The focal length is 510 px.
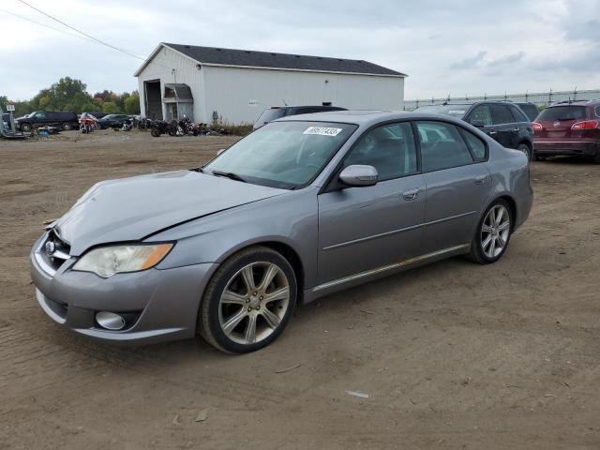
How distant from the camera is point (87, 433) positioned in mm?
2611

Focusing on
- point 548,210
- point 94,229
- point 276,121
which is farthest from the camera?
point 548,210

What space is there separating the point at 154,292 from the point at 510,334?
2525 millimetres

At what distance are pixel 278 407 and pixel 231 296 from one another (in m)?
0.77

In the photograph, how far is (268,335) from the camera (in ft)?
11.5

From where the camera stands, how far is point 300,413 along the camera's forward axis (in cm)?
279

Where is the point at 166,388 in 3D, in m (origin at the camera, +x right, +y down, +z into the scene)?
(-0.79, 0.97, 3.03)

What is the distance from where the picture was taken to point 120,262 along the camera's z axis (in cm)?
299

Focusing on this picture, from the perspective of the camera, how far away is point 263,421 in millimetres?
2719

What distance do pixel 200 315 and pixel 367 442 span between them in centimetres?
125

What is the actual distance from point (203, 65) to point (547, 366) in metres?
35.5

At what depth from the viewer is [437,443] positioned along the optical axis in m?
2.54

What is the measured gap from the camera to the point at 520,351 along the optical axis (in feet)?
11.4

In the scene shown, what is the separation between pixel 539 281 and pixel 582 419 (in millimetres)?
2225

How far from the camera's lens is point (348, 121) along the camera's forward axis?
13.9 feet

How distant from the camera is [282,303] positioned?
356cm

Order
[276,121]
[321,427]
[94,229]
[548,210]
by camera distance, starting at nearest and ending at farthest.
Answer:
[321,427] < [94,229] < [276,121] < [548,210]

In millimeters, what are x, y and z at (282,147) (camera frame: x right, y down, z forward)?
(-145, -648, 4281)

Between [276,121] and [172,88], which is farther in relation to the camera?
[172,88]

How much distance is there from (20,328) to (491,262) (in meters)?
4.28

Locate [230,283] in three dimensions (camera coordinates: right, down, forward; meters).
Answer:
(-0.44, 0.37, 3.23)

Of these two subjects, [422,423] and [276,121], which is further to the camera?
[276,121]

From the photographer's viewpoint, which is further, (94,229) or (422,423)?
(94,229)
